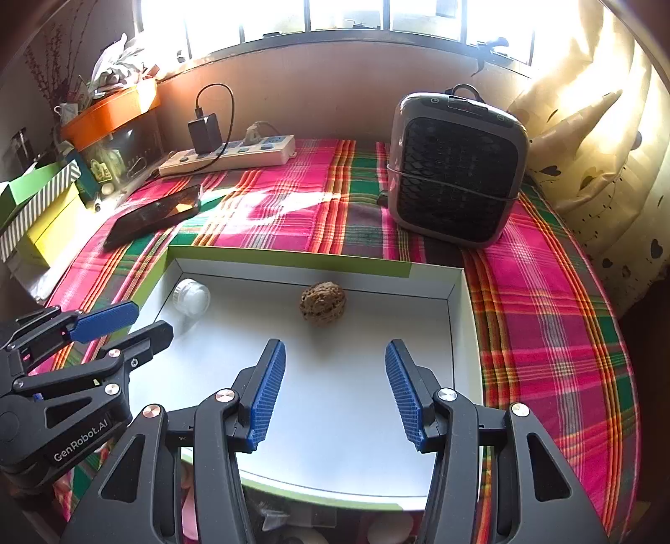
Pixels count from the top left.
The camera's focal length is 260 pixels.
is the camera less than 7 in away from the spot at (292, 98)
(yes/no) no
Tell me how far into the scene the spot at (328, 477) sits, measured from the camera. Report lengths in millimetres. ~113 mm
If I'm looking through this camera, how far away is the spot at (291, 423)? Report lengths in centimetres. ~13.5 cm
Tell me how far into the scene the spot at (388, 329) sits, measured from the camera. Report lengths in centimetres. ~17.3 cm
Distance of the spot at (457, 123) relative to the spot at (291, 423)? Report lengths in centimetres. ~23.2 cm
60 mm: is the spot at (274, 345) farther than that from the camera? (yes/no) yes
